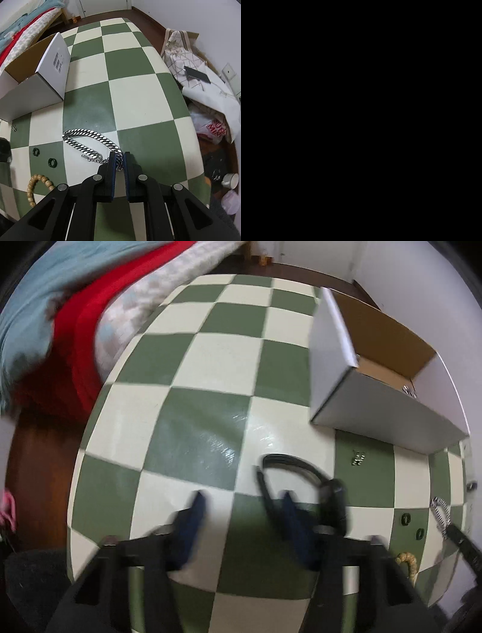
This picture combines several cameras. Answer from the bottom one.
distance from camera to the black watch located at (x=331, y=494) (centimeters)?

Estimated at 10.2 centimeters.

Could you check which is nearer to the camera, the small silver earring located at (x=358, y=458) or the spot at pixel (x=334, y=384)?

Should be the spot at pixel (x=334, y=384).

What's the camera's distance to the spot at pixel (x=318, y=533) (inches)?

I'd estimate 3.1 inches.

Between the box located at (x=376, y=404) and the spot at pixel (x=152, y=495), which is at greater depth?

the spot at pixel (x=152, y=495)

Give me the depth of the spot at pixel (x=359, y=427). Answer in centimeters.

It's roughly 13.0 centimeters from the lens.

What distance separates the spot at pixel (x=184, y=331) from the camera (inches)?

Looks like 7.0 inches.

